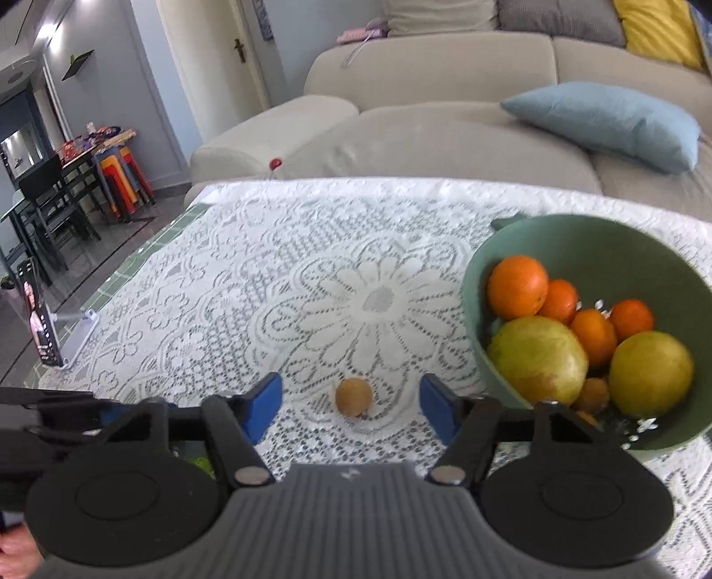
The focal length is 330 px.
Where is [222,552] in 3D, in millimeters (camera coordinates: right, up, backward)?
(-19, -37, -35)

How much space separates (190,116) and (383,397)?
2505mm

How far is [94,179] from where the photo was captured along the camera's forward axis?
95.37 inches

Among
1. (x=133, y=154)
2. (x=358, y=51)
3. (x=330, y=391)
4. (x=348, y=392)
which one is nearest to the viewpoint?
(x=348, y=392)

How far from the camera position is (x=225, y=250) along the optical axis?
46.9 centimetres

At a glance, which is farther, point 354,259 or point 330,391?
point 354,259

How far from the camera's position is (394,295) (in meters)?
0.317

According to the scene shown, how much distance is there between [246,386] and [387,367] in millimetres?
122

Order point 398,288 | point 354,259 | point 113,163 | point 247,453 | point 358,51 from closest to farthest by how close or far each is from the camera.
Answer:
1. point 247,453
2. point 398,288
3. point 354,259
4. point 358,51
5. point 113,163

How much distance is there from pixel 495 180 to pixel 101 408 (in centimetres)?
55.7

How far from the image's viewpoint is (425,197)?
1.486ft

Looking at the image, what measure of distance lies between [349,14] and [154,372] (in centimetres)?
152.5

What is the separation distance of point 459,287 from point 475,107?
2.436 ft

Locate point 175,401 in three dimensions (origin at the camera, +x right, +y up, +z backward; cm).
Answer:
(-16.6, -9.6, -27.6)

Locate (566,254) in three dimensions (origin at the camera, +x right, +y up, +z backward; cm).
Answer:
(17.5, 3.7, -22.9)

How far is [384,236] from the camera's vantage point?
399 mm

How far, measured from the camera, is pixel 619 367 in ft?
0.520

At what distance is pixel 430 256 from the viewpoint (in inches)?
13.82

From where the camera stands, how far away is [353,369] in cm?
26.4

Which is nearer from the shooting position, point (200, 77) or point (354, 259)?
point (354, 259)

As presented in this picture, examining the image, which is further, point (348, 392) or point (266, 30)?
point (266, 30)

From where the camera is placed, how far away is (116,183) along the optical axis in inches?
79.02

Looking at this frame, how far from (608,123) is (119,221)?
3213 millimetres
